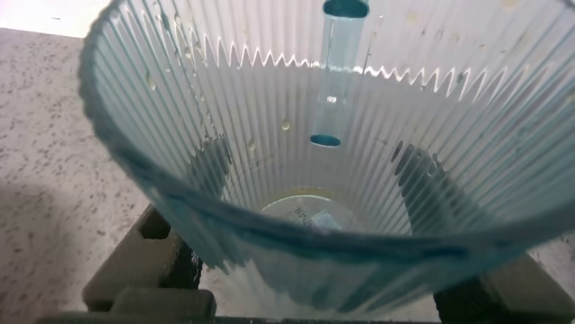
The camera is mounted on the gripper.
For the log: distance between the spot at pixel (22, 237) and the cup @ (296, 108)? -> 0.182 meters
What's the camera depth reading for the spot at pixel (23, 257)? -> 0.169 meters
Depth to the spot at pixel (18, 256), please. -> 0.169 meters
